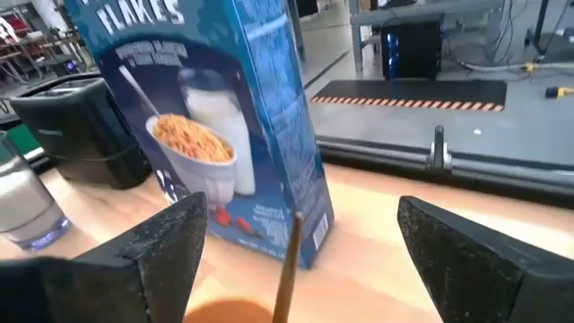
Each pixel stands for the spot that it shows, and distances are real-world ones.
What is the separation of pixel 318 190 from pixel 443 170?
0.494 feet

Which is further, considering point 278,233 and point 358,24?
point 358,24

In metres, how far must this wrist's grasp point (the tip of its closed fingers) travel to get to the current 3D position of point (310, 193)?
0.134

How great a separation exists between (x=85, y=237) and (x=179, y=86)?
29.8cm

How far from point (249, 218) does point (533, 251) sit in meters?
0.218

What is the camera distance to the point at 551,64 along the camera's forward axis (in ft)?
7.308

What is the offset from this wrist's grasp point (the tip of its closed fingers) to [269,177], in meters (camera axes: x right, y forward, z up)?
(-0.021, 0.103, 0.007)

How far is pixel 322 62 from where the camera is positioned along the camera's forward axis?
135.45 inches

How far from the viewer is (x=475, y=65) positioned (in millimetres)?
2469

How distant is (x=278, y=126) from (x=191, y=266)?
119mm

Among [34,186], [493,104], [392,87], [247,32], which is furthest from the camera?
[392,87]

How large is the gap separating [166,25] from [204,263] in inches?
8.90

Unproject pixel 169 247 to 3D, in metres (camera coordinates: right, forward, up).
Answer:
(-0.029, 0.073, -0.021)

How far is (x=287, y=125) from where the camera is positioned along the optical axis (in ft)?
0.646

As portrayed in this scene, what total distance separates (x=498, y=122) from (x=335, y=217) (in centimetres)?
201.2

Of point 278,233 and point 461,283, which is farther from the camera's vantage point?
point 278,233

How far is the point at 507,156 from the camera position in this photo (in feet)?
5.170

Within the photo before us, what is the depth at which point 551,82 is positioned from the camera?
2.055 metres

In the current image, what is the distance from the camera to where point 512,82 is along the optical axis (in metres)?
2.165

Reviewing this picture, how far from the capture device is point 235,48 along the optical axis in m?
0.163

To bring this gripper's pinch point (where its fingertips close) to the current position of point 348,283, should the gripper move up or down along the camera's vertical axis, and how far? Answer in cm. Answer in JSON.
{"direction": "down", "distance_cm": 8.6}

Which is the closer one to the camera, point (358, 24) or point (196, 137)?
point (196, 137)

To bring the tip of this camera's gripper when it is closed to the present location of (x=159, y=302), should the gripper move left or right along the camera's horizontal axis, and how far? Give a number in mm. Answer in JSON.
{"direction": "left", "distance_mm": 40}

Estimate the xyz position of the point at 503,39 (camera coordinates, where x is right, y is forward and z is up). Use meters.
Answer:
(1.872, 2.483, 1.043)

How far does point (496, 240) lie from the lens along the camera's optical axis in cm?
7.1

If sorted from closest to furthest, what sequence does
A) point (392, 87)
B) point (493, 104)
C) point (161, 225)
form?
1. point (161, 225)
2. point (493, 104)
3. point (392, 87)

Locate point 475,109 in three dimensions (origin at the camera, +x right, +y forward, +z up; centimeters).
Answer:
(131.2, 199.7, 35.1)
